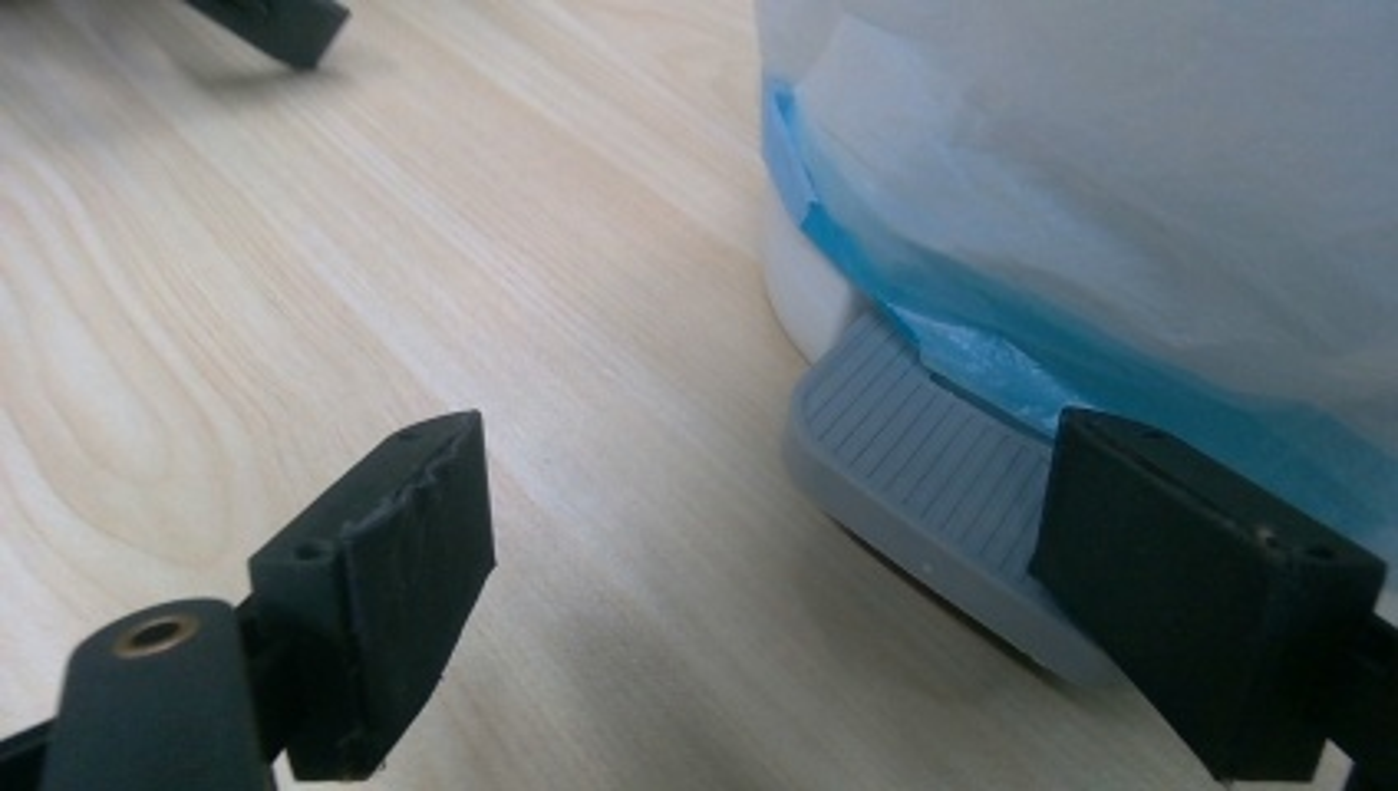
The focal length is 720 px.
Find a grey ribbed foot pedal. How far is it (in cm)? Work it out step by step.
Position in the image: (911, 463)
Endpoints: (921, 582), (1029, 436)
Apparent size = √((1029 - 921)² + (582 - 436)²) = 182 px
True size ≈ 2.6 cm
Distance = focal length · true size / apparent size = 720 · 2.6 / 182 = 10.3 cm
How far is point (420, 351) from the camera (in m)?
0.156
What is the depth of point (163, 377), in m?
0.147
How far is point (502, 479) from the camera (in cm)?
14.0
